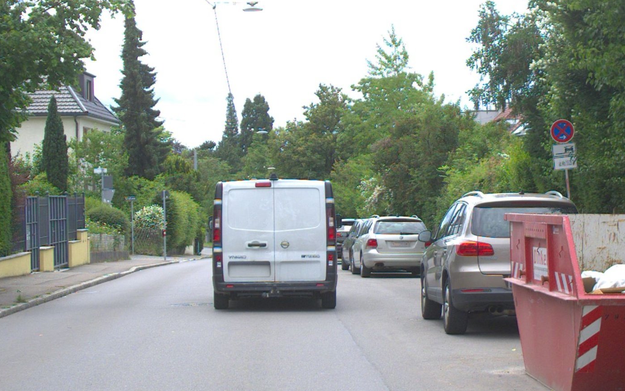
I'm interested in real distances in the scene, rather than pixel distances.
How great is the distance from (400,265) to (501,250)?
18.8 m

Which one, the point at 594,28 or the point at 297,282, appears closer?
the point at 297,282

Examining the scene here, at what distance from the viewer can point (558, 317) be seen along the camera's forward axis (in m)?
12.0

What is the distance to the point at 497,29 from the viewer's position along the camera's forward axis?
31.7 m

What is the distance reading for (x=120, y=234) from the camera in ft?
195

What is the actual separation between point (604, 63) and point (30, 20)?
1121cm

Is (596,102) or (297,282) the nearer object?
(297,282)

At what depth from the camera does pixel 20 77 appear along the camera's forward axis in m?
27.5

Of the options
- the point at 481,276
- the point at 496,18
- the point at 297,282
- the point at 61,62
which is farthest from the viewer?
the point at 496,18

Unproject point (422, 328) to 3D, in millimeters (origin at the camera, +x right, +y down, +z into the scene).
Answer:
(1398, 1671, 19591)

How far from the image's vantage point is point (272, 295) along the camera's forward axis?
2191 centimetres

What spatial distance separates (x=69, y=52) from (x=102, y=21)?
1.43 metres

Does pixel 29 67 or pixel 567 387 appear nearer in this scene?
pixel 567 387

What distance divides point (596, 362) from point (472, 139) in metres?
43.7

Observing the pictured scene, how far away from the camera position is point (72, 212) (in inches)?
1731

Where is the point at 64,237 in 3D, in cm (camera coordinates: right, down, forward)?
(-683, 114, 4237)

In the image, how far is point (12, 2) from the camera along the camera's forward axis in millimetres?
28629

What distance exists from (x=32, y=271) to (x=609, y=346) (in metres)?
26.4

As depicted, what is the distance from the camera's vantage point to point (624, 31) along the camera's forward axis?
2193 cm

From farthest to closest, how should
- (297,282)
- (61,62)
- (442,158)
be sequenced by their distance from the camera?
(442,158) → (61,62) → (297,282)

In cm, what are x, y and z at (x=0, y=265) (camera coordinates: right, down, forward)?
(-653, 146, 3227)

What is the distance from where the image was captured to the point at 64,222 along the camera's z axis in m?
42.6

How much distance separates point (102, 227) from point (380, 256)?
19816mm
